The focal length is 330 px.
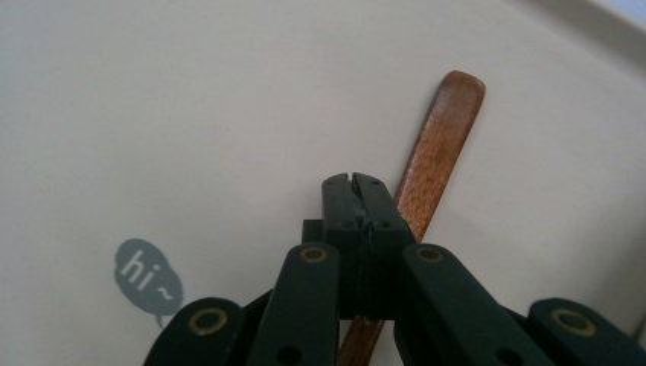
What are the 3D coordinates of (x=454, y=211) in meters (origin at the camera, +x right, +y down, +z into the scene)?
(0.045, 0.010, 0.113)

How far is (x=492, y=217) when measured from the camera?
0.111 m

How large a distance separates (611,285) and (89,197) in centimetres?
18.3

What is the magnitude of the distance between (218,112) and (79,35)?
81 mm

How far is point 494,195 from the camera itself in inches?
4.47

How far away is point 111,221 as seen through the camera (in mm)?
124

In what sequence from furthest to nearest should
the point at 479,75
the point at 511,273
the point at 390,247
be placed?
the point at 479,75
the point at 511,273
the point at 390,247

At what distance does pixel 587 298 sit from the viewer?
10.1 cm

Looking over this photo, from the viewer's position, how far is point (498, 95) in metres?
0.123

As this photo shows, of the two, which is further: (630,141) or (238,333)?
(630,141)

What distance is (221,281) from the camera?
114mm

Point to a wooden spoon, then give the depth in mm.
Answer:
(436, 156), 117 mm

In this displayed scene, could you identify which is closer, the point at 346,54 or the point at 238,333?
the point at 238,333

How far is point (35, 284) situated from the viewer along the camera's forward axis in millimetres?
120

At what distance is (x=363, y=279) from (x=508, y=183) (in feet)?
0.229

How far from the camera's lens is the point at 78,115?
138mm

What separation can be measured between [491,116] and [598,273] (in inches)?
2.40

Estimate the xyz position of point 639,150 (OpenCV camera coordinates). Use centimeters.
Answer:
(10.9, -1.1, 11.3)
